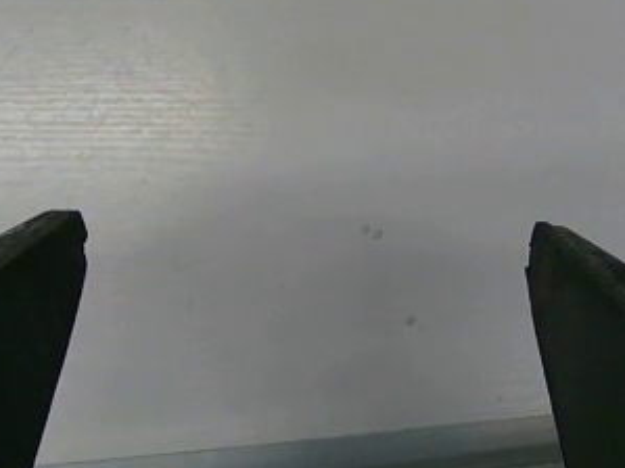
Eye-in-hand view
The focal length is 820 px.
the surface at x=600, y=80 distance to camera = 34.8 centimeters
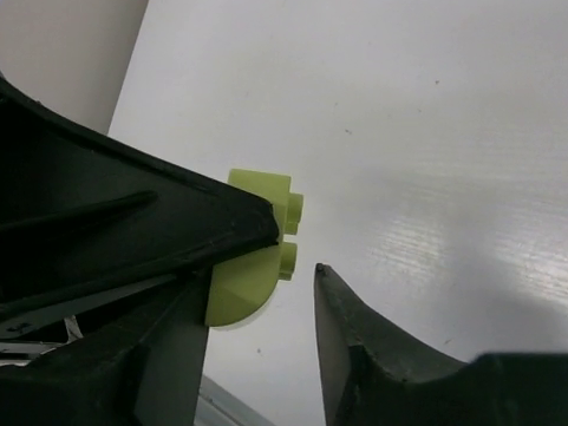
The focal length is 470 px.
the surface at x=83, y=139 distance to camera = 13.4 centimeters
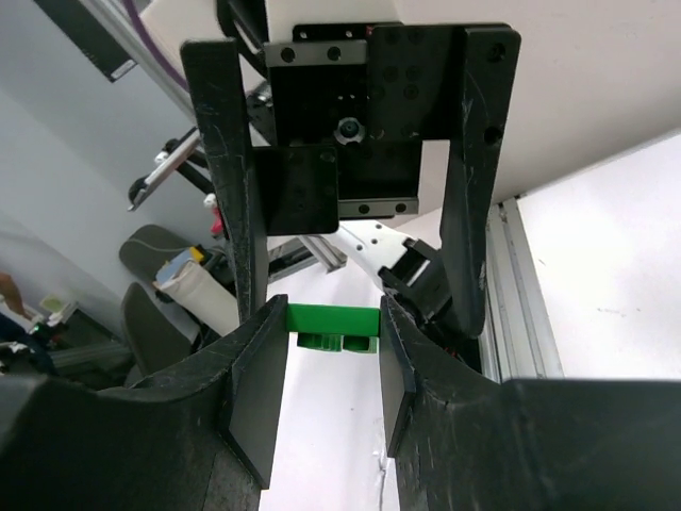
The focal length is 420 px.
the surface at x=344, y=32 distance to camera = 18.0 centimeters
